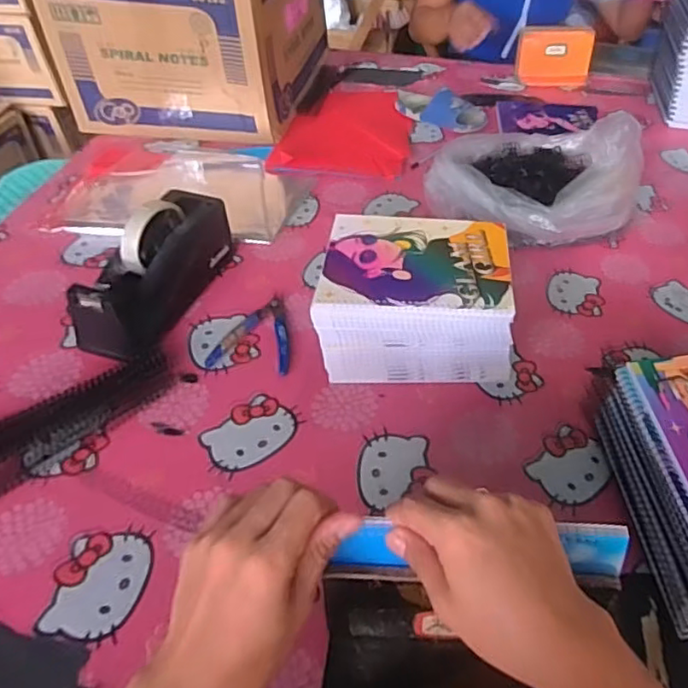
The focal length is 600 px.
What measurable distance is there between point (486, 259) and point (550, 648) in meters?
0.388

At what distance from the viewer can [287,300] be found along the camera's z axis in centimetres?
76.8

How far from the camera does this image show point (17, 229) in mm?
924

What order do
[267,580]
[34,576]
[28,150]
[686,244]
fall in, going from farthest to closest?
[28,150] > [686,244] > [34,576] > [267,580]

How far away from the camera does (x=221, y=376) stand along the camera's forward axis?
708mm

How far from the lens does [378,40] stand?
234.2 centimetres

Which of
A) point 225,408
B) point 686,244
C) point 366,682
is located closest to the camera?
point 366,682

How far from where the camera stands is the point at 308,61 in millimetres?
1154

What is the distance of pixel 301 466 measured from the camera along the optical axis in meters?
0.624

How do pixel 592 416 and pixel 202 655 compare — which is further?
pixel 592 416

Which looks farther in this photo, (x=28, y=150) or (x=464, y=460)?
(x=28, y=150)

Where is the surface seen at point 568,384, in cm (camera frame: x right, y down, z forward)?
(25.5, 4.4, 66.3)

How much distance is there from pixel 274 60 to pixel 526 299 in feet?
1.968

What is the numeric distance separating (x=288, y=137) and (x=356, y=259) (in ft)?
1.574

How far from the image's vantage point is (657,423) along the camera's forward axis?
1.612ft

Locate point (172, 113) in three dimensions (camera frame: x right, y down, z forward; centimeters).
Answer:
(-28.4, -39.5, 102.6)

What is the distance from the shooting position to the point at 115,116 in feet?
3.449

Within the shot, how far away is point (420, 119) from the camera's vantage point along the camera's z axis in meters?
1.056

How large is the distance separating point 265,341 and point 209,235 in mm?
159

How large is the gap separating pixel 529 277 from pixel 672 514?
0.370 m

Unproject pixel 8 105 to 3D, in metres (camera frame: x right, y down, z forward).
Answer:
(-1.125, -0.839, 2.177)

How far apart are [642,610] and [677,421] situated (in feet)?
0.518
